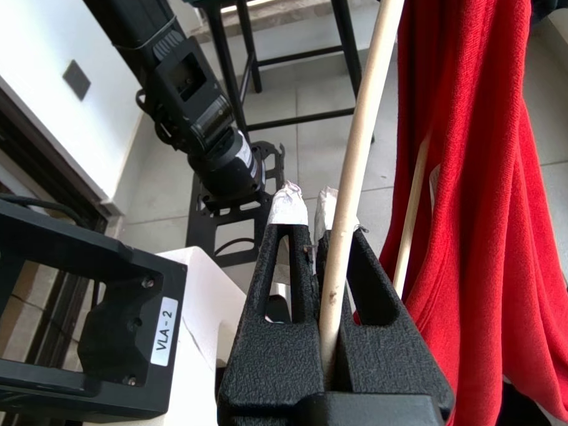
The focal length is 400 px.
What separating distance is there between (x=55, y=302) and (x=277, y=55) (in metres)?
1.171

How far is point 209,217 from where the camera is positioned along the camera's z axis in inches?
24.00

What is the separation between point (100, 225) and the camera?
1370 mm

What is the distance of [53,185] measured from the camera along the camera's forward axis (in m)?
1.241

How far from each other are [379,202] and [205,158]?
74.6 centimetres

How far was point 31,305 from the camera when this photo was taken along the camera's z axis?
123.5 centimetres

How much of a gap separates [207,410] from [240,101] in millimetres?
1153

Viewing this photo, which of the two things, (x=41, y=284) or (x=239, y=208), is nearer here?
(x=239, y=208)

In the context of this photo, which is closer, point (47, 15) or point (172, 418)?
point (172, 418)

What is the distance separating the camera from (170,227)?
4.336ft

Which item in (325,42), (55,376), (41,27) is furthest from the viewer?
(325,42)

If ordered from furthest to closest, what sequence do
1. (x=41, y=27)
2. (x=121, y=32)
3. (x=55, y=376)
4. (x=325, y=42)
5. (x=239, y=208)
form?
(x=325, y=42), (x=41, y=27), (x=239, y=208), (x=121, y=32), (x=55, y=376)

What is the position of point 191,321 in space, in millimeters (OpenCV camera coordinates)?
(-61, 72, 263)

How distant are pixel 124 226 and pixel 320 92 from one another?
2.870 ft

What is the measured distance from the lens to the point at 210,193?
609mm

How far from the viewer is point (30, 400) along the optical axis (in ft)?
0.621

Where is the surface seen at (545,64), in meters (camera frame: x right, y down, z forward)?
(0.862, -0.491, 1.334)

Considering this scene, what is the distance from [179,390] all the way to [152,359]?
0.087 feet

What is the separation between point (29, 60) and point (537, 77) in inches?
60.36

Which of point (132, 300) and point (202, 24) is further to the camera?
point (202, 24)

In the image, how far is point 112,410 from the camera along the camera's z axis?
0.205 meters

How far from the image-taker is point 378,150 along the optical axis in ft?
4.298

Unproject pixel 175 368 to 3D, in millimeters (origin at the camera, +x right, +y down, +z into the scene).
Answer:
(-65, 93, 240)
